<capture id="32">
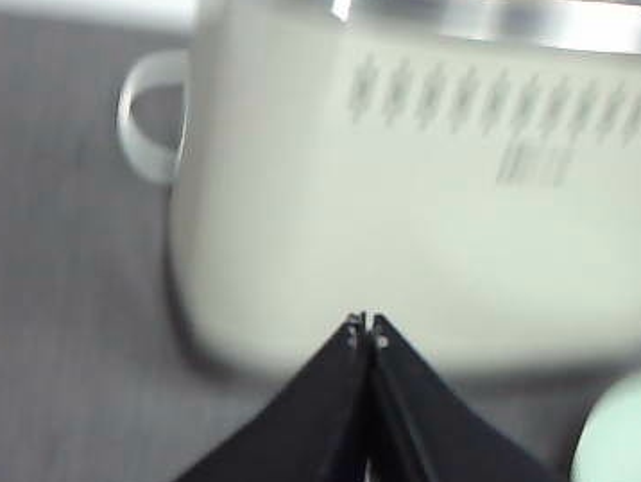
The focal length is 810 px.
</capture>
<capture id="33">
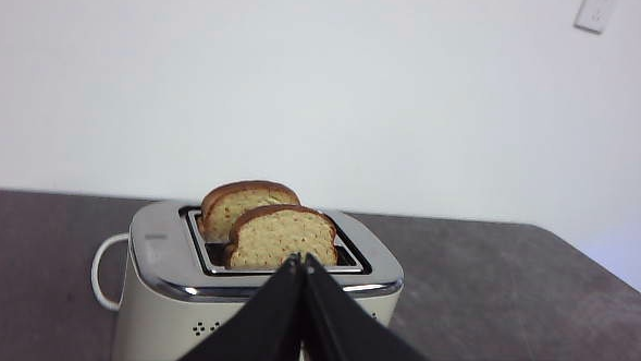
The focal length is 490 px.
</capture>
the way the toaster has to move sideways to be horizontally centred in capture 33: right.
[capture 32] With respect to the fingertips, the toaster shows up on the right side of the frame.
